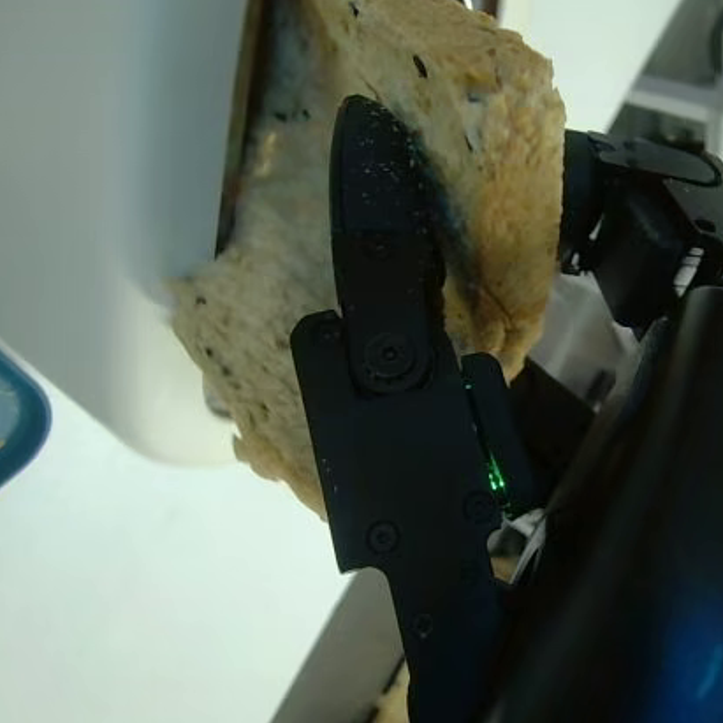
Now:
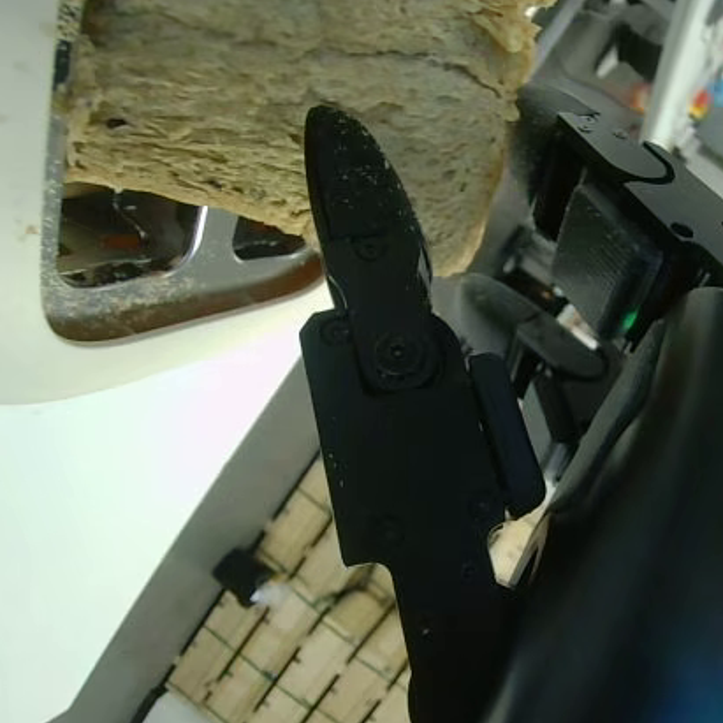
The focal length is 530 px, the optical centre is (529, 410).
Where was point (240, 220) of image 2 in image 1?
hidden
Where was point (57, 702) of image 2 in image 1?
out of view
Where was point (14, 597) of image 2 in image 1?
out of view
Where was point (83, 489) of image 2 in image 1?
[212, 620]
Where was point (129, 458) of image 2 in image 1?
[251, 590]
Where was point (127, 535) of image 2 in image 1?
[247, 672]
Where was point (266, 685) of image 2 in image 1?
out of view
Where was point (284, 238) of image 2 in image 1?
hidden
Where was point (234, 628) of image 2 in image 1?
out of view
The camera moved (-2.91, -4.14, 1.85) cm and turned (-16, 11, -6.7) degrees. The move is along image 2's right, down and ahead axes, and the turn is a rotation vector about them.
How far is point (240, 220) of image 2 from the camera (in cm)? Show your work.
Match in image 1: hidden, so can't triangulate
Depth ≈ 13.1 cm
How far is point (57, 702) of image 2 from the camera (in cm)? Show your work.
Match in image 1: out of view, so can't triangulate
Depth ≈ 56.7 cm
